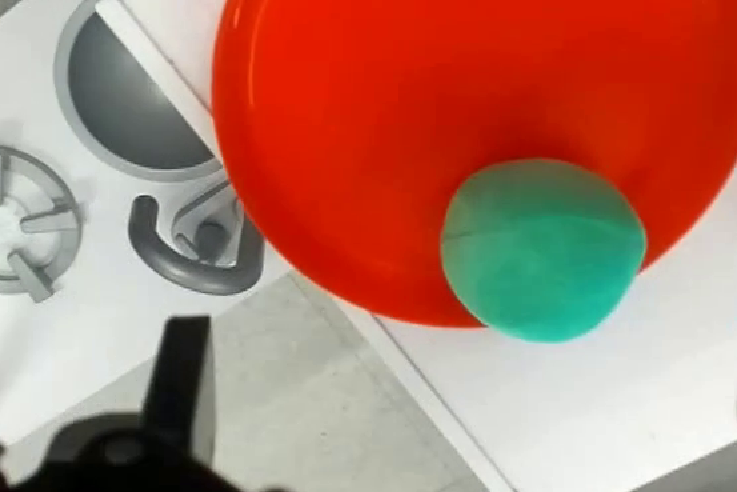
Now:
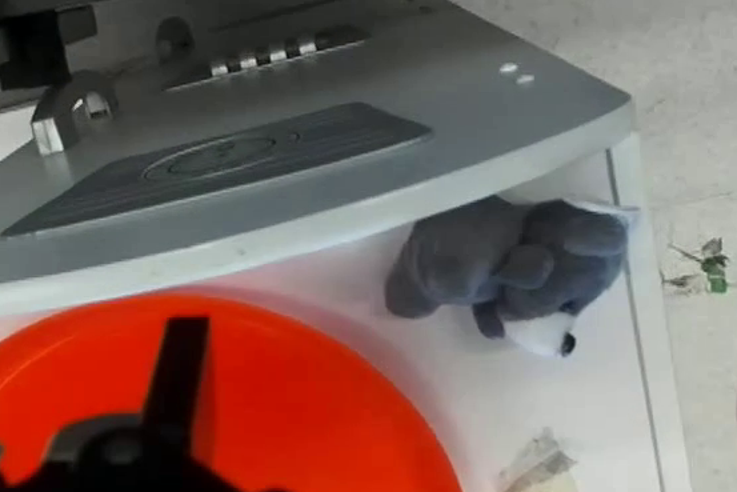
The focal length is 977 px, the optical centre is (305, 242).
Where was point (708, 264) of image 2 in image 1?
out of view
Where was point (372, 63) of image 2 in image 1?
out of view
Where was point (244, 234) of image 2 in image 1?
out of view
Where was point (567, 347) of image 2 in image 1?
out of view
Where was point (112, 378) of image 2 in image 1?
out of view
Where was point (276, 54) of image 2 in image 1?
out of view
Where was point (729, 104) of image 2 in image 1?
out of view
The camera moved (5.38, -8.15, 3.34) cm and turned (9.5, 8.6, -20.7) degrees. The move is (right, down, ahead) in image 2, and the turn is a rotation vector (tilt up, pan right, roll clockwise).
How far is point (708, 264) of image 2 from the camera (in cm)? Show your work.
Match in image 1: out of view, so can't triangulate
Depth by eye: about 113.5 cm
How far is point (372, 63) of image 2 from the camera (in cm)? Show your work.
Match in image 1: out of view, so can't triangulate
Depth by eye: about 47.2 cm
